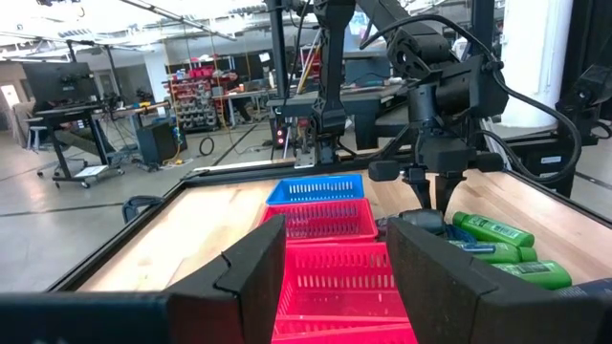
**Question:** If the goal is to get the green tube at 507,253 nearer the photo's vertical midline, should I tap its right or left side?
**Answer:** Right.

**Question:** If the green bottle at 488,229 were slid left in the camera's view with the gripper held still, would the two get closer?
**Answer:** Yes.

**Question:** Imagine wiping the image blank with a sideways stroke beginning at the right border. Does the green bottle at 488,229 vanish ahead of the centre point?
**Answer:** Yes.

